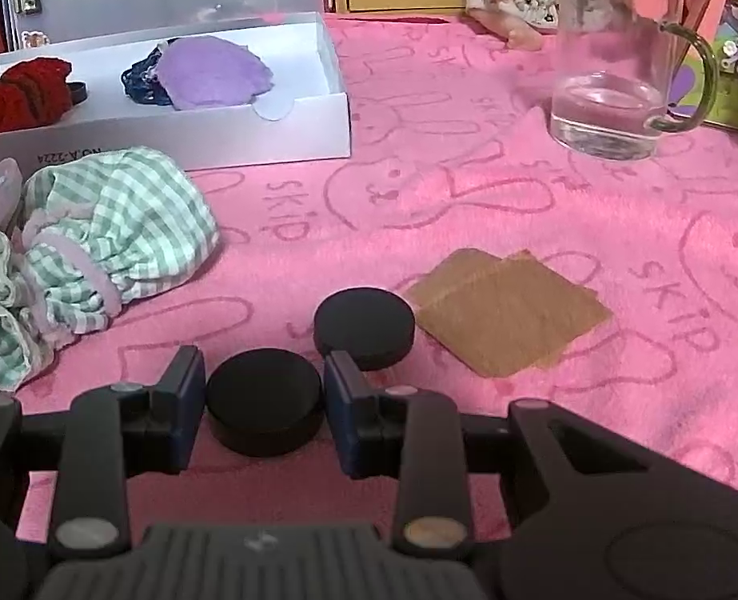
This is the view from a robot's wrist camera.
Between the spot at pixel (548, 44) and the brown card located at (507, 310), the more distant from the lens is the spot at pixel (548, 44).
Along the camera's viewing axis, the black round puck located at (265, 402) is 133mm out.
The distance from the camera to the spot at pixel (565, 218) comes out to 258mm.
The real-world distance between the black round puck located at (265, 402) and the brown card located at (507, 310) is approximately 107mm.
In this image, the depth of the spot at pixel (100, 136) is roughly 273mm.
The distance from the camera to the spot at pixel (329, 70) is 374mm.
